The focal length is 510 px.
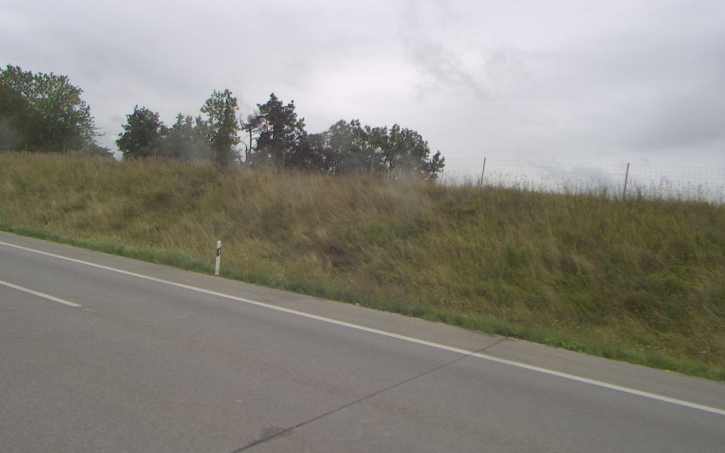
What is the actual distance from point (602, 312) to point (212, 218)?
16.3 metres

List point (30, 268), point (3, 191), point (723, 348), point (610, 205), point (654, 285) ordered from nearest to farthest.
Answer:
point (30, 268)
point (723, 348)
point (654, 285)
point (610, 205)
point (3, 191)

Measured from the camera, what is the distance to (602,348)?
1088cm

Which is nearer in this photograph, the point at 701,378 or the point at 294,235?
the point at 701,378

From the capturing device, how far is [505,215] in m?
19.1

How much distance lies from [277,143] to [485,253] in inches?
2032

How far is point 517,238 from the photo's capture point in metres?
17.8

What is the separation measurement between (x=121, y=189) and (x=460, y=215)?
19.7m

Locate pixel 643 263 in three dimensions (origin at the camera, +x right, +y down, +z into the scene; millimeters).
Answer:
(8242, 1045, 15581)

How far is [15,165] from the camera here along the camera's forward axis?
3519cm

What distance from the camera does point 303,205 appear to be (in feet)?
74.2

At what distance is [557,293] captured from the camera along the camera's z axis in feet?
50.0

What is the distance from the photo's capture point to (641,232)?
662 inches

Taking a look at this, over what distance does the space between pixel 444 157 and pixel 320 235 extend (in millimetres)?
63723

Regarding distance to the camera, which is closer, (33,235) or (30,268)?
(30,268)

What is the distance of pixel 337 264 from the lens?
18730 mm

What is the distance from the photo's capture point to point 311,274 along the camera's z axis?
1495cm

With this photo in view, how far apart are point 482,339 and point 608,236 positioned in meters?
8.86

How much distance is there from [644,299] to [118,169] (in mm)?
29229

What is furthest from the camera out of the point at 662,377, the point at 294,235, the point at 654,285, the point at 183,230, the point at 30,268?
the point at 183,230

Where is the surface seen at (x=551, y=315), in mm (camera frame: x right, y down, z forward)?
(5285, 2416, 14587)

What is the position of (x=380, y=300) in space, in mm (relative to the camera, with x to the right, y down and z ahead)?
(480, 1941, 13874)

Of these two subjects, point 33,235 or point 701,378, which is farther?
point 33,235
